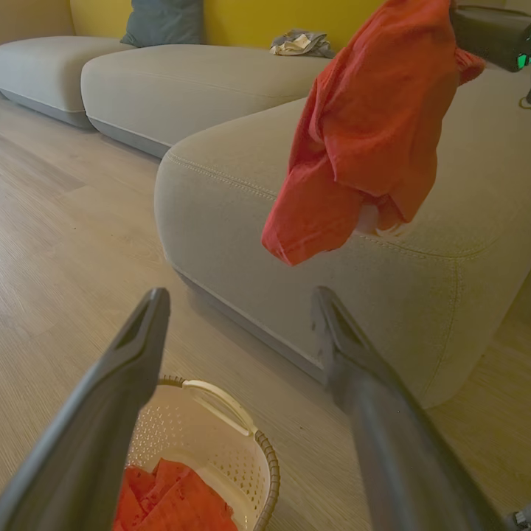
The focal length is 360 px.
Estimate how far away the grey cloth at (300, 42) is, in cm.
120.6
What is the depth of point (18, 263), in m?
0.925
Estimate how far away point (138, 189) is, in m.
1.255
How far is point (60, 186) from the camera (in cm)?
128.2
